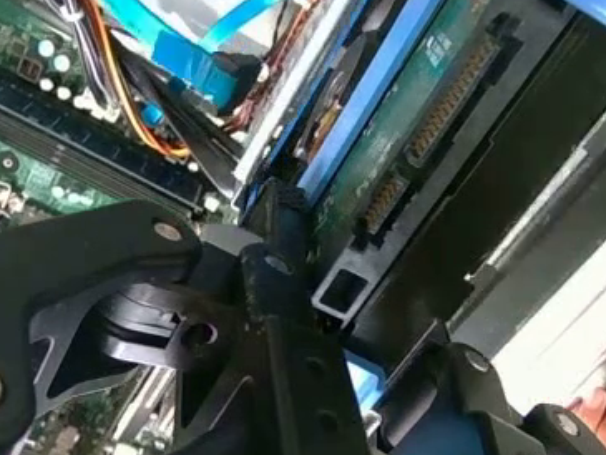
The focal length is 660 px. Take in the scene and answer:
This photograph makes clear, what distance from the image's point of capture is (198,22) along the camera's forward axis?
0.342 metres

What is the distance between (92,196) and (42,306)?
11.91 inches

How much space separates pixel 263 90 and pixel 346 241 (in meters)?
0.154

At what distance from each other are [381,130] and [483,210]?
28mm

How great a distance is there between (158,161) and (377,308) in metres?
0.234

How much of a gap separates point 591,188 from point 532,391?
30.2 cm

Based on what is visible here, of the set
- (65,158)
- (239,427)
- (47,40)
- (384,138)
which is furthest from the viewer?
(65,158)

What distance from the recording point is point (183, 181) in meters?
0.344

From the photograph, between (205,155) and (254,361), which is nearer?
(254,361)

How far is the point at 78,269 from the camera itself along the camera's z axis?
0.090m

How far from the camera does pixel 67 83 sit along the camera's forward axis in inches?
13.11

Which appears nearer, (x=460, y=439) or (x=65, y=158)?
(x=460, y=439)

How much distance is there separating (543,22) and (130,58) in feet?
0.691

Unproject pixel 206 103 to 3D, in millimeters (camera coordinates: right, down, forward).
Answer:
(-42, -54, 295)

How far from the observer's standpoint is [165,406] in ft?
1.417

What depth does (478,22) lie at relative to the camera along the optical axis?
116mm

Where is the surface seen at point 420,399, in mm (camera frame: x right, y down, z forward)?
(21, 31, 118)

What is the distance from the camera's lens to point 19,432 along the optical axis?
6.3 cm

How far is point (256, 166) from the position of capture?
21.9cm

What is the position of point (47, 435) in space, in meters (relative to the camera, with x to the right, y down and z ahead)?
(-0.169, 0.137, 0.421)

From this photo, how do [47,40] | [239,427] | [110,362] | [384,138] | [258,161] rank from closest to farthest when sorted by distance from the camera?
[239,427] → [110,362] → [384,138] → [258,161] → [47,40]

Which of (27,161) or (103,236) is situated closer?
(103,236)

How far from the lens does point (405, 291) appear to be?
0.131m
